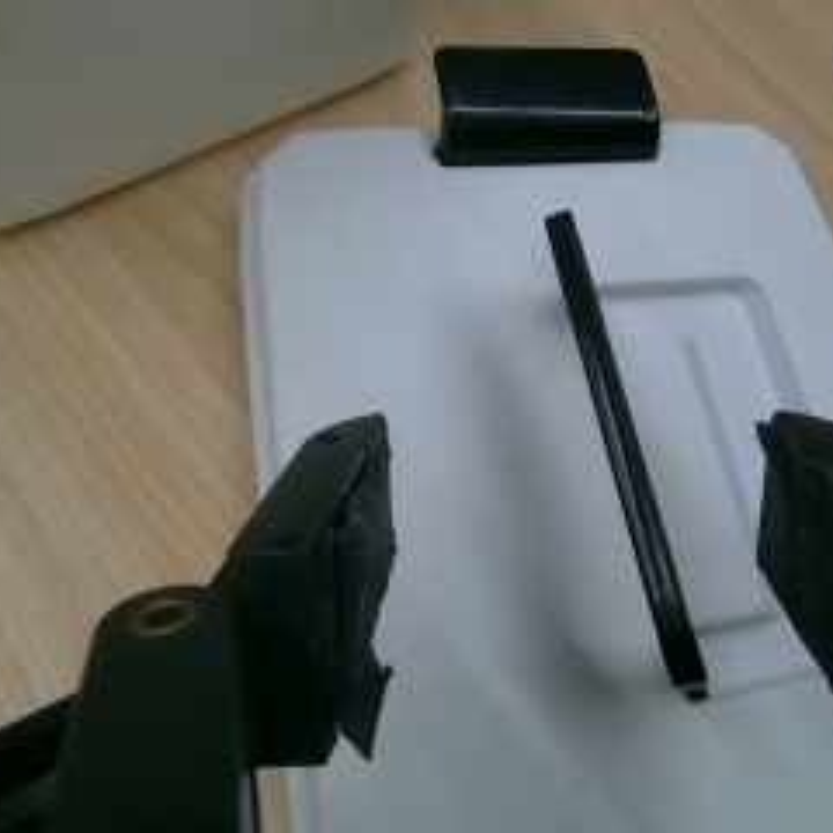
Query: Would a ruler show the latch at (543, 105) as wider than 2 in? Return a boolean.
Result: False
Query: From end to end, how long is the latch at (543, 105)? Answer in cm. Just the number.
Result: 6.6
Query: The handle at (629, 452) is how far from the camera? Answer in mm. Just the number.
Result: 181
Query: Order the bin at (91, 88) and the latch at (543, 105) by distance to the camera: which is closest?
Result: bin
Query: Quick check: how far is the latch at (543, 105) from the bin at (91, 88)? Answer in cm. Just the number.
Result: 12.0
